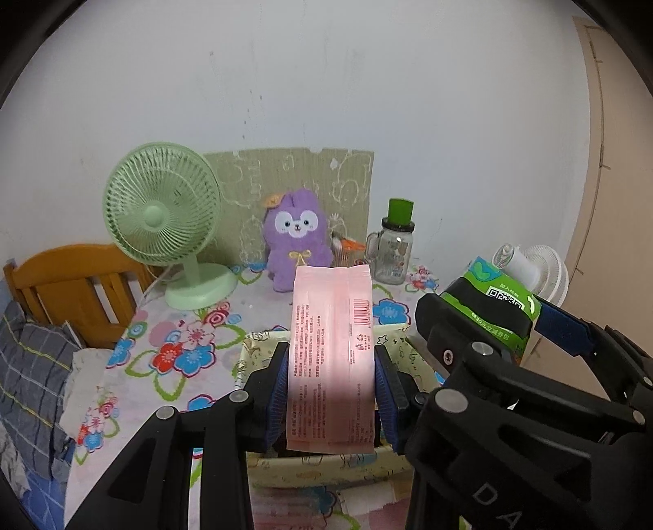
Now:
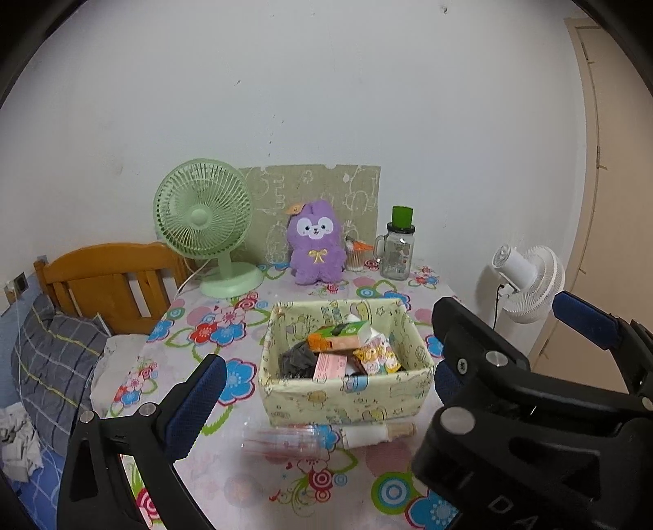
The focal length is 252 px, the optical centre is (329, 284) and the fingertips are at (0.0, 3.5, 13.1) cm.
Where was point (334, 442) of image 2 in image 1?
[331, 504]
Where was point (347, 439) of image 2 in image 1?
[347, 505]
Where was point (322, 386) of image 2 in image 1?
[315, 467]
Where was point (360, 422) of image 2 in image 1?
[361, 482]
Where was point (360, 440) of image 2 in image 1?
[361, 505]
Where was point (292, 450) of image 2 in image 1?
[281, 519]
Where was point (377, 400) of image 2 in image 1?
[384, 467]
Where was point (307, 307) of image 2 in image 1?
[287, 337]
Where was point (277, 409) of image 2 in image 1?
[258, 483]
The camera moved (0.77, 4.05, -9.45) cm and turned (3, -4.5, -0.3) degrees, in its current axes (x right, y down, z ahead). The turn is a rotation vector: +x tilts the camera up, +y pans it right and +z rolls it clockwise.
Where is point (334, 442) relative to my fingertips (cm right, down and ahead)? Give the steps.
In image 1: (331, 504)
Lens distortion: too large to triangulate
Depth ≈ 26.6 cm
Right of the camera ≈ 0.7 cm
Down from the camera ≈ 19.4 cm
Offset = (right, down, depth) − fingertips = (0.7, 19.4, 26.6) − (0.0, 3.5, 13.1) = (0.7, 15.9, 13.5) cm
Is that point where the fingertips would close? no
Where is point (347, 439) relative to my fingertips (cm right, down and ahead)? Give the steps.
In image 1: (347, 505)
Lens distortion: too large to triangulate
Depth ≈ 25.0 cm
Right of the camera ≈ 2.2 cm
Down from the camera ≈ 17.9 cm
Offset = (right, down, depth) − fingertips = (2.2, 17.9, 25.0) − (0.0, 3.5, 13.1) = (2.2, 14.4, 11.9) cm
Is that point where the fingertips would close? no
